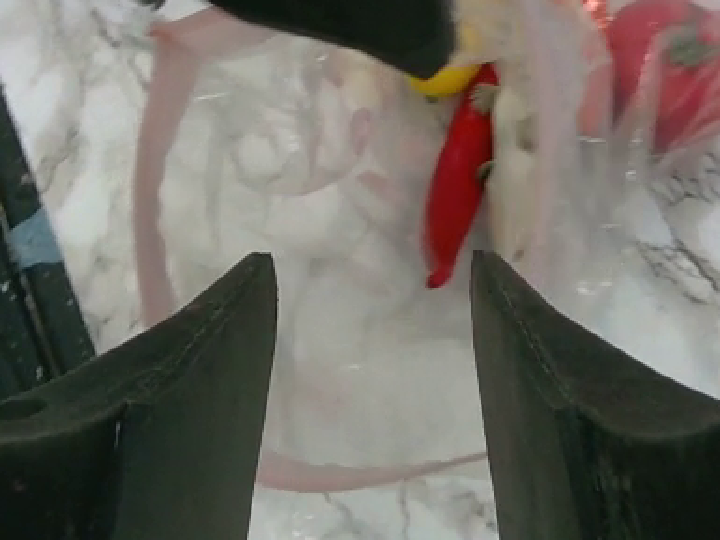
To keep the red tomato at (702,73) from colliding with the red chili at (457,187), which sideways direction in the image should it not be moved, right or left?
left
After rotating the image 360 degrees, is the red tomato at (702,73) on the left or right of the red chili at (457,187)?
right
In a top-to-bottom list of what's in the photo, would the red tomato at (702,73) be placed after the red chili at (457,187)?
no
